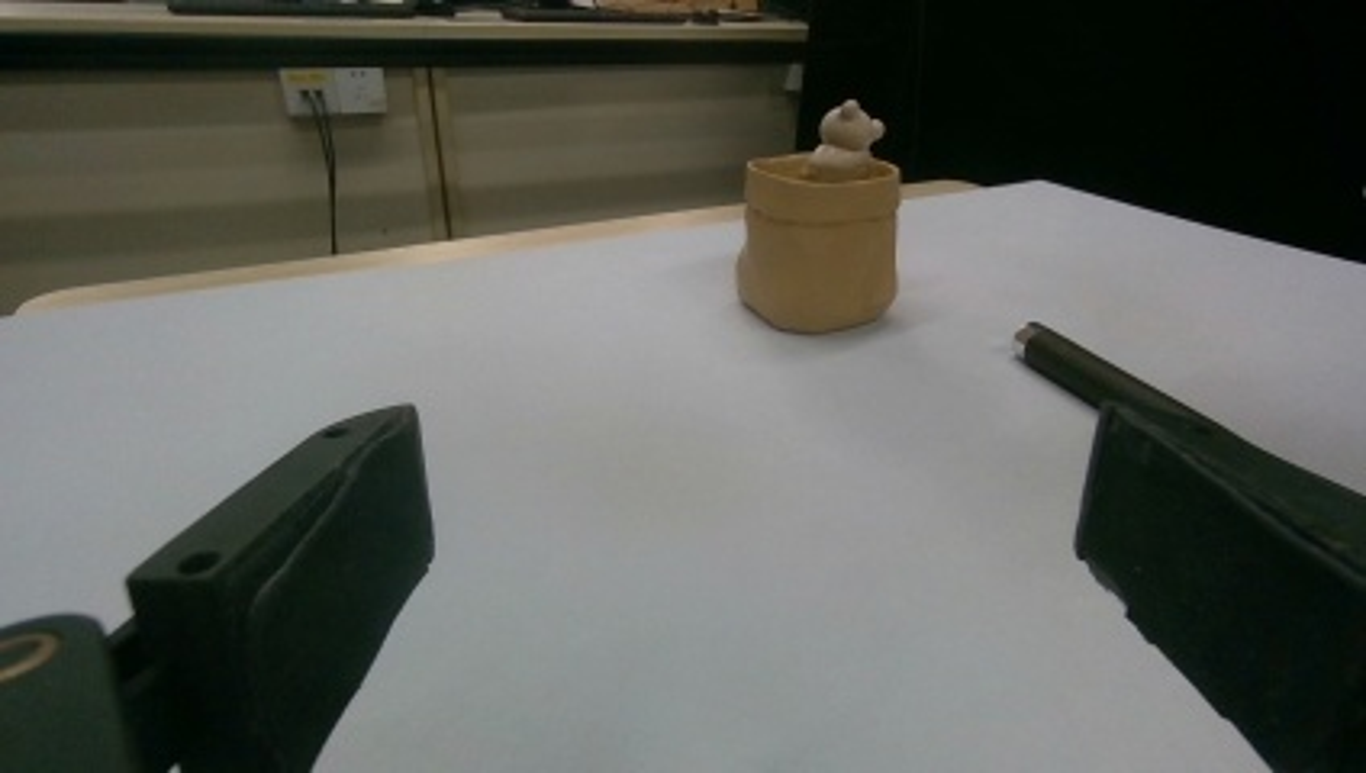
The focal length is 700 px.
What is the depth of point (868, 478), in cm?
25.1
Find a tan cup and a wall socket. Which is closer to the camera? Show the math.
Tan cup: pixel (816, 259), depth ≈ 33.2 cm
Wall socket: pixel (349, 88), depth ≈ 128.2 cm
Depths: 33.2 < 128.2
Closer to the camera: tan cup
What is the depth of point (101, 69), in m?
1.118
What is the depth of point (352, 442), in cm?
8.1
